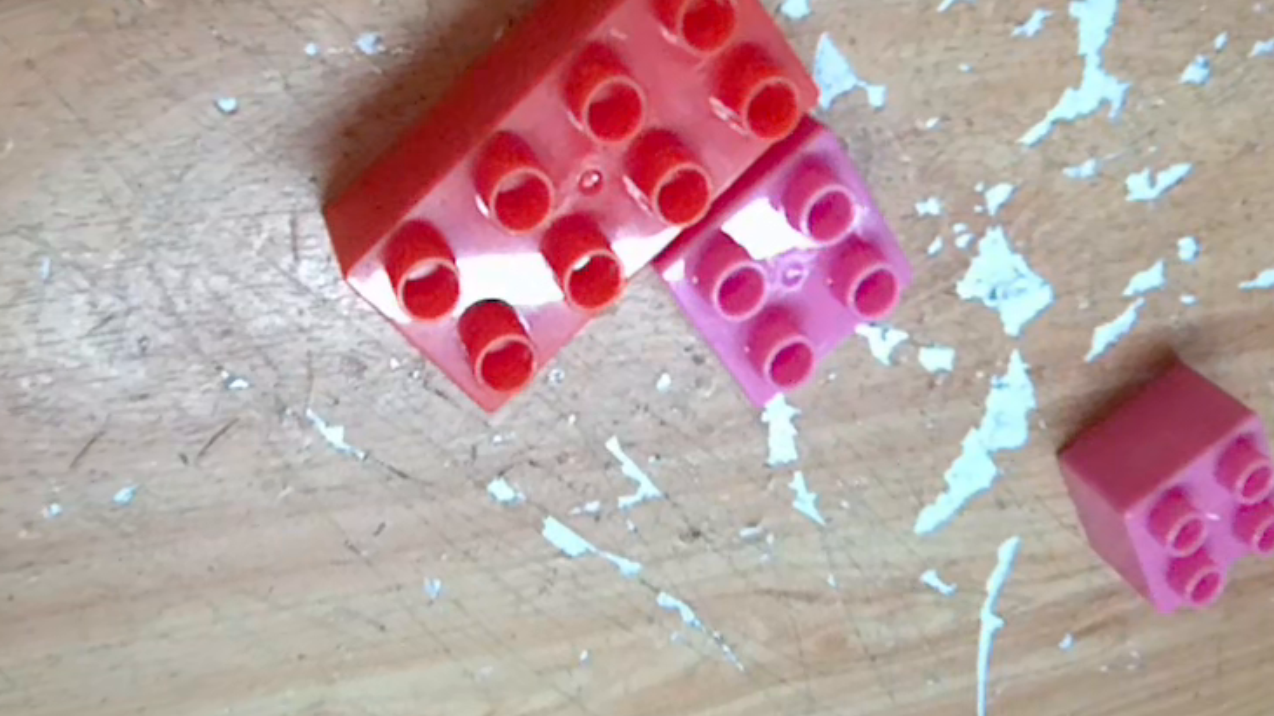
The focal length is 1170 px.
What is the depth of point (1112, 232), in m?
0.215
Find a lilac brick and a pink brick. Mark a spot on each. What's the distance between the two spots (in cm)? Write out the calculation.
Lilac brick: at (786, 269), depth ~ 17.1 cm
Pink brick: at (1170, 472), depth ~ 21.9 cm
Gap in the image plane ~ 9.0 cm
Depth gap = 21.9 - 17.1 = 4.8 cm
Total distance = sqrt(gap in the image plane**2 + depth gap**2) = sqrt(9.0**2 + 4.8**2) = 10.2 cm
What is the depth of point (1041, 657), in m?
0.256
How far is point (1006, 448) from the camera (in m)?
0.228
